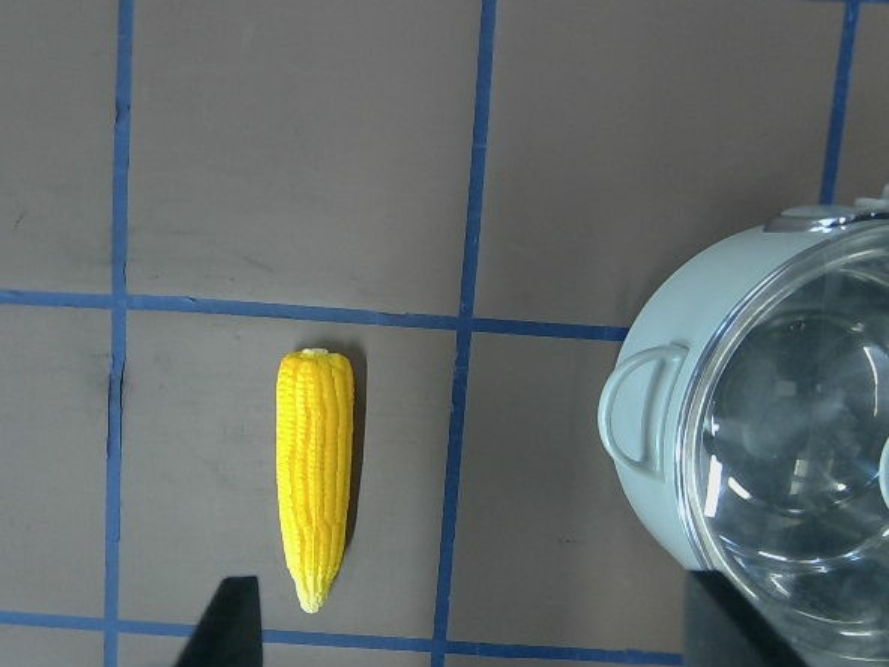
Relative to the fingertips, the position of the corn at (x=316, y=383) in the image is higher.
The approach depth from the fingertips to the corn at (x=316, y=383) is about 283 mm.
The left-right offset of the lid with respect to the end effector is 225 mm right.
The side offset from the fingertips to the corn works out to 74 mm left.
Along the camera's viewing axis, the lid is 443 mm out.
